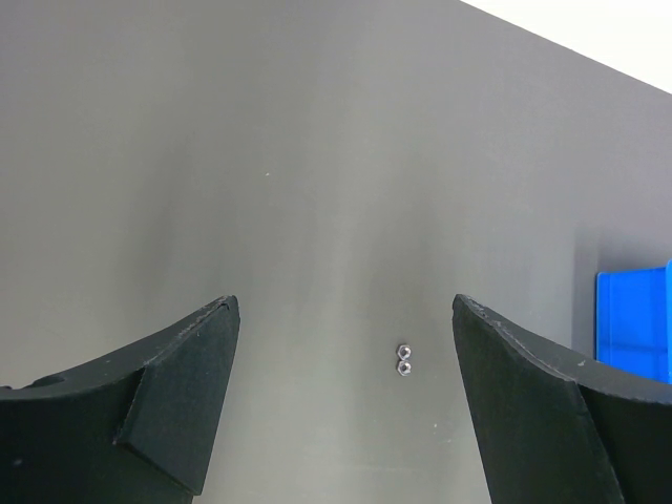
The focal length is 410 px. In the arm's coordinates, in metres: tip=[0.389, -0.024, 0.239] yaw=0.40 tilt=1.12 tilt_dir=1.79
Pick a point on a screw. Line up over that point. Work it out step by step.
Screw: at (404, 366)
Spot straight below the gripper: (260, 327)
Error right in the picture ≈ 0.137 m
Error up in the picture ≈ -0.036 m
Picture right, in the arm's axes = (cos(yaw), sin(yaw)) = (cos(0.40), sin(0.40)) = (0.921, 0.389)
Picture up, in the arm's axes = (-sin(yaw), cos(yaw)) = (-0.389, 0.921)
Move = error right × picture right + error up × picture up = 0.137 × (0.921, 0.389) + (-0.036) × (-0.389, 0.921) = (0.140, 0.020) m
Target = tip + move = (0.389, -0.024) + (0.140, 0.020) = (0.529, -0.004) m
Length of the move = √(0.140² + 0.020²) = 0.141 m
Already lined up (within 0.02 m)? 0.141 ≥ 0.02, so no
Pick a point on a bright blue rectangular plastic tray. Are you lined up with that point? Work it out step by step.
Bright blue rectangular plastic tray: at (633, 336)
Spot straight below the gripper: (260, 327)
Error right in the picture ≈ 0.385 m
Error up in the picture ≈ -0.007 m
Picture right, in the arm's axes = (cos(yaw), sin(yaw)) = (cos(0.40), sin(0.40)) = (0.921, 0.389)
Picture up, in the arm's axes = (-sin(yaw), cos(yaw)) = (-0.389, 0.921)
Move = error right × picture right + error up × picture up = 0.385 × (0.921, 0.389) + (-0.007) × (-0.389, 0.921) = (0.357, 0.143) m
Target = tip + move = (0.389, -0.024) + (0.357, 0.143) = (0.746, 0.119) m
Length of the move = √(0.357² + 0.143²) = 0.385 m
Lined up (within 0.02 m)? 0.385 ≥ 0.02, so no
